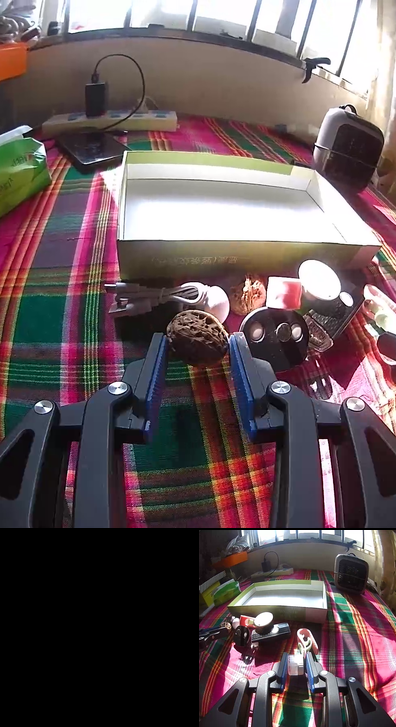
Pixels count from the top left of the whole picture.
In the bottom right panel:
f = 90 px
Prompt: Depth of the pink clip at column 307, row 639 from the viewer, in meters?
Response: 0.138 m

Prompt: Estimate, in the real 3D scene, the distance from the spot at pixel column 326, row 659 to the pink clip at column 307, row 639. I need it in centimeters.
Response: 4.2 cm

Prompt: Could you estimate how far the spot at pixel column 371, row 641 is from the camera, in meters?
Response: 0.142 m

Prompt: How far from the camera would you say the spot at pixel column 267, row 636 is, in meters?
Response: 0.138 m

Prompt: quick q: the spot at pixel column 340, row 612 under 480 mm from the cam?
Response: yep

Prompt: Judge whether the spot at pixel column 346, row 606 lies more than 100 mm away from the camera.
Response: yep

